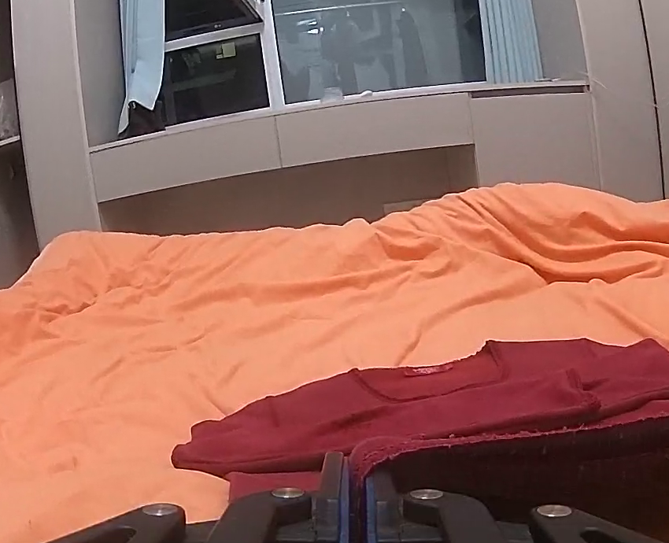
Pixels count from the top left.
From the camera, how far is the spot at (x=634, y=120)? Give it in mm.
2009 mm
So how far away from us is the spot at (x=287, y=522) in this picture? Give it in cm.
10.0 cm
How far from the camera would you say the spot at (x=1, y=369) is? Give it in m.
0.842 m
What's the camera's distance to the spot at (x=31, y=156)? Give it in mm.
2029 mm
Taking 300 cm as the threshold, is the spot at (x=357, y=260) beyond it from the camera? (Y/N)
N
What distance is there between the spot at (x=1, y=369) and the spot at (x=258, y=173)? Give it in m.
1.459 m
